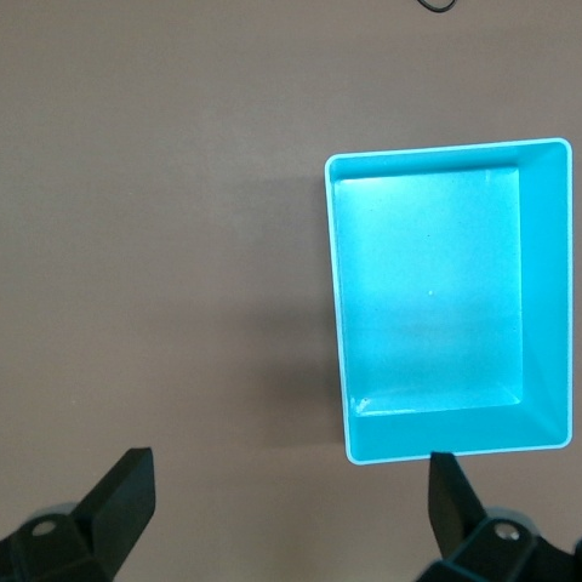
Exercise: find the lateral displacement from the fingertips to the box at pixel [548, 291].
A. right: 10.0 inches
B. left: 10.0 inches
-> A
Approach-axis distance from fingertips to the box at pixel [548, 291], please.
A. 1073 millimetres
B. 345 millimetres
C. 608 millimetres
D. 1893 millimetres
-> B
